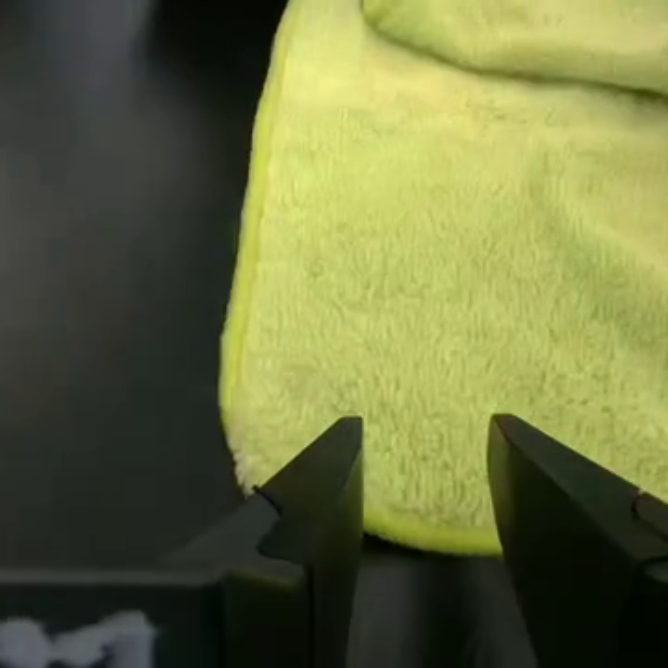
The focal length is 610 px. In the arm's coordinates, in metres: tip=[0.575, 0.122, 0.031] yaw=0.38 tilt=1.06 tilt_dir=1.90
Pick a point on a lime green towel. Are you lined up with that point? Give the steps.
Lime green towel: at (596, 232)
Spot straight below the gripper: (408, 494)
Offset right in the image ≈ 0.056 m
Offset up in the image ≈ 0.079 m
Image right, in the arm's axes = (cos(yaw), sin(yaw)) = (cos(0.38), sin(0.38)) = (0.929, 0.371)
Image up, in the arm's axes = (-sin(yaw), cos(yaw)) = (-0.371, 0.929)
Move = offset right · image right + offset up · image up = 0.056 · (0.929, 0.371) + 0.079 · (-0.371, 0.929) = (0.023, 0.094) m
New position = tip + move = (0.575, 0.122) + (0.023, 0.094) = (0.598, 0.216) m
Length of the move = √(0.023² + 0.094²) = 0.097 m
Lined up (within 0.02 m)? 0.097 ≥ 0.02, so no
